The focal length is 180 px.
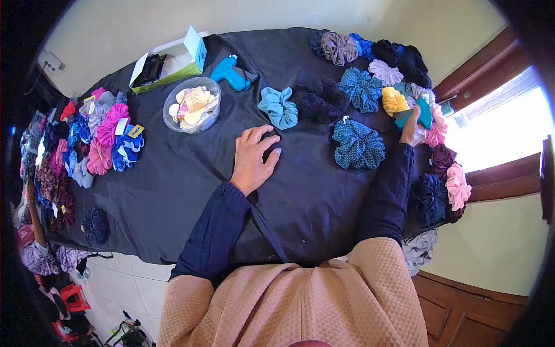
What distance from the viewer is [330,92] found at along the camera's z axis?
0.379 metres

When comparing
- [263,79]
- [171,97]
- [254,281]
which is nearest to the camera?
[254,281]

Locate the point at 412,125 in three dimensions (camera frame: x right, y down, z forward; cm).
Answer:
(34.5, -14.3, 36.4)

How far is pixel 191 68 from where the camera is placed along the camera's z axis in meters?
0.368

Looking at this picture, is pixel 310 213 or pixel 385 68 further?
pixel 385 68

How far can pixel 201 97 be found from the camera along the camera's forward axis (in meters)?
0.369

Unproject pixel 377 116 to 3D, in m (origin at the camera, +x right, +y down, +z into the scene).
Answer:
(0.272, -0.179, 0.433)

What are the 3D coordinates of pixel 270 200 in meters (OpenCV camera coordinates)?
(-0.025, 0.044, 0.375)

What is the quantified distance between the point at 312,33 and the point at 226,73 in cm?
33.7

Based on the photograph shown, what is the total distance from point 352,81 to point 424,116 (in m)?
0.230

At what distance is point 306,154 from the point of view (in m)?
0.397

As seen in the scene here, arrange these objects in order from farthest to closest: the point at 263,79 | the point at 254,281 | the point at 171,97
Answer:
the point at 263,79, the point at 171,97, the point at 254,281

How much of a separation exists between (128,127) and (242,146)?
0.363 m

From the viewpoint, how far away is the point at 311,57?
0.449 metres

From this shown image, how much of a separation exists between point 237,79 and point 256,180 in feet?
0.874

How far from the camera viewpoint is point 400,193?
0.345 meters

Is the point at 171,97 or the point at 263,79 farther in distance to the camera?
the point at 263,79

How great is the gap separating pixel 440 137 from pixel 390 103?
229 millimetres

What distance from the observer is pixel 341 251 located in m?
0.376

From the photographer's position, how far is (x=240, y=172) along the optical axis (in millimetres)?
340

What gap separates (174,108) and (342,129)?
41.4 cm

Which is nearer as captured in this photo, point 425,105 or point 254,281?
point 254,281

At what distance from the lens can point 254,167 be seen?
0.336 meters
